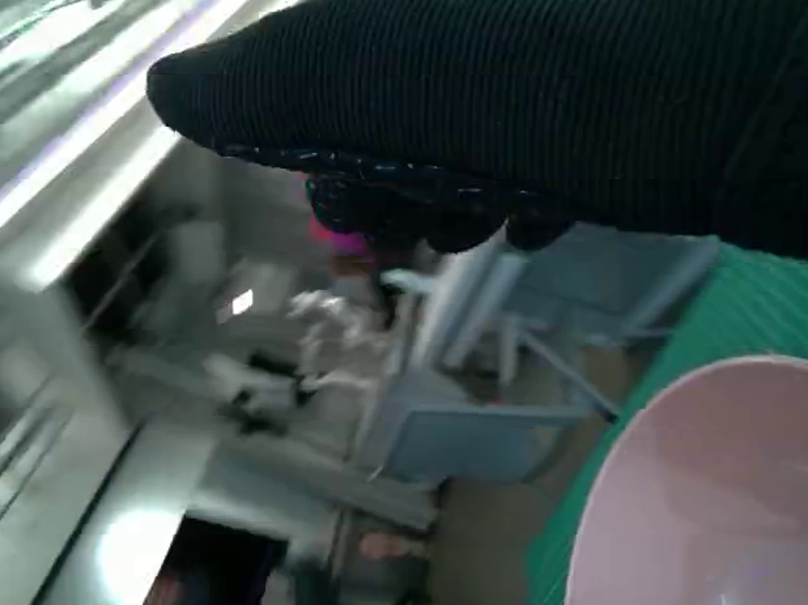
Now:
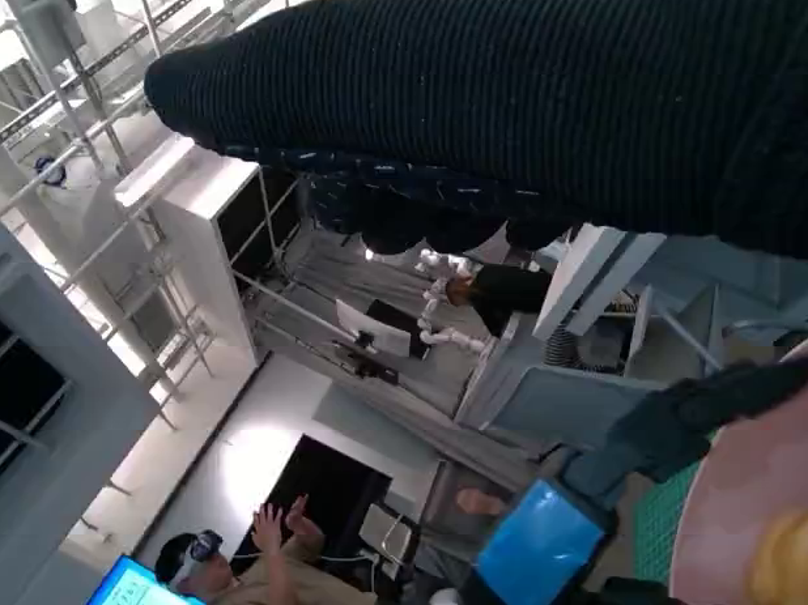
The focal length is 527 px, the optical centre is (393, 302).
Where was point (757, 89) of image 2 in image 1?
on the gripper
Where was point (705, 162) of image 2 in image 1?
on the gripper
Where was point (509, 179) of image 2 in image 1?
on the gripper
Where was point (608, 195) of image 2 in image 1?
on the gripper
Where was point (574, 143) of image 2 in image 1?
on the gripper
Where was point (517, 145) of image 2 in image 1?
on the gripper
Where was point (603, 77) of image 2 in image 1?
on the gripper
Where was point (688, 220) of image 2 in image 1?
on the gripper
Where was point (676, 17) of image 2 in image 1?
on the gripper
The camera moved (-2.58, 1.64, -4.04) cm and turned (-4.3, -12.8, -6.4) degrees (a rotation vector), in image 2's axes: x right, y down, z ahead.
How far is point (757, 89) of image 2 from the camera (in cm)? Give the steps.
Same point in image 1: it moves with the camera, so can't triangulate
Estimated depth ≈ 6.3 cm
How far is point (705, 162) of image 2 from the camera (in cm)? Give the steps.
Same point in image 1: it moves with the camera, so can't triangulate
Estimated depth ≈ 7.0 cm
